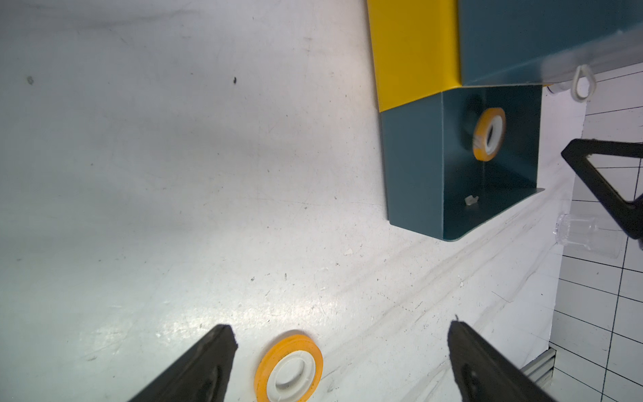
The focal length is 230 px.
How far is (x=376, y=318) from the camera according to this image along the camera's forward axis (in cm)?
23.3

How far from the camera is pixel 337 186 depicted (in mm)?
192

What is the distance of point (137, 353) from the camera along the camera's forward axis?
134mm

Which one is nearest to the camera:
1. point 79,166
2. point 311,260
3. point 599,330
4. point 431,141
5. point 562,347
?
point 79,166

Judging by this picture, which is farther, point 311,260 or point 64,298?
point 311,260

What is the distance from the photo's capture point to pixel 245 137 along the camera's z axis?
15.1 centimetres

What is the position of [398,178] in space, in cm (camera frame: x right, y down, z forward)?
(6.8, -1.9, 19.8)

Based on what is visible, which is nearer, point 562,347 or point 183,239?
point 183,239

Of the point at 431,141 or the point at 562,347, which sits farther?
the point at 562,347

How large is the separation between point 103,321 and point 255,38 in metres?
0.174

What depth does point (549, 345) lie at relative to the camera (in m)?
0.578

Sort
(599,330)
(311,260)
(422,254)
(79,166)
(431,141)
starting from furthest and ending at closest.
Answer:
1. (599,330)
2. (422,254)
3. (311,260)
4. (431,141)
5. (79,166)

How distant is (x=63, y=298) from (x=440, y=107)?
23.3cm

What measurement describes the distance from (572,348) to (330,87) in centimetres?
82.8

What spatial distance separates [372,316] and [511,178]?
229 millimetres

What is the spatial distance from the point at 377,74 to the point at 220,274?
185 mm

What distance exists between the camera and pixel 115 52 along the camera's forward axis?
11.7 centimetres

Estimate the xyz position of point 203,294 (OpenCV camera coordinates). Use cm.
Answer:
(-7.4, 5.6, 14.8)

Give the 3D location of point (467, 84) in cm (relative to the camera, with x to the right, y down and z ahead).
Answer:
(8.8, -6.5, 13.3)

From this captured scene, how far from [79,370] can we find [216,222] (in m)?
0.094

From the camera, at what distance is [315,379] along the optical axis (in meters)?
0.196

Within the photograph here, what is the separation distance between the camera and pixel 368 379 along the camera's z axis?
0.236 metres

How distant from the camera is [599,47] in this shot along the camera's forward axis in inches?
3.74
